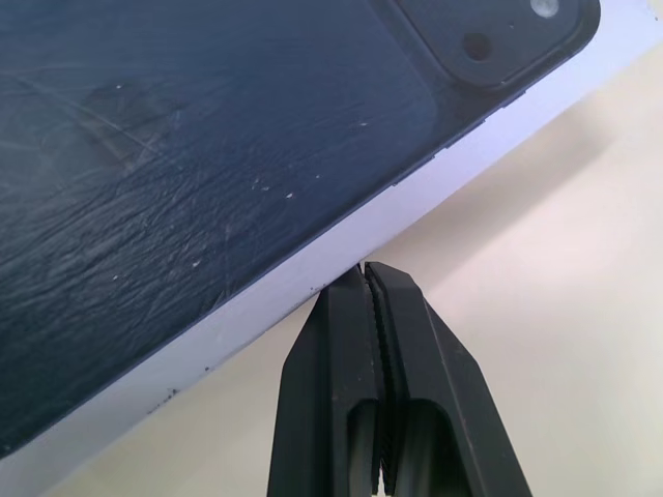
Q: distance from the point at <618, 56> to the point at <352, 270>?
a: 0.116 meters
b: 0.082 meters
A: b
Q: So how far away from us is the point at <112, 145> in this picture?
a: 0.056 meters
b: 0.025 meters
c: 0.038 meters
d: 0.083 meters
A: d
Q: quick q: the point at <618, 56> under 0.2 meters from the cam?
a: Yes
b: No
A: a
